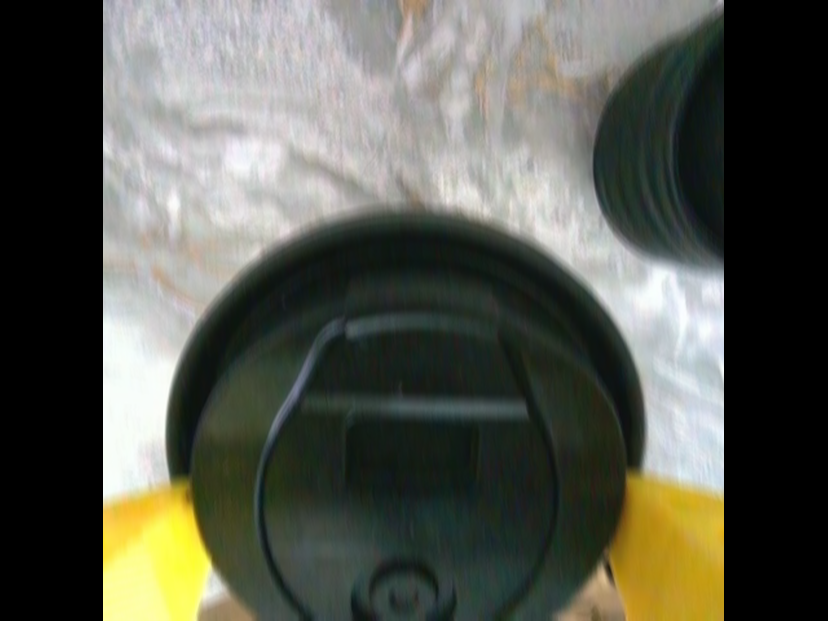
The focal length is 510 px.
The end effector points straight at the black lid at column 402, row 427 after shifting 0 centimeters to the left and 2 centimeters up.
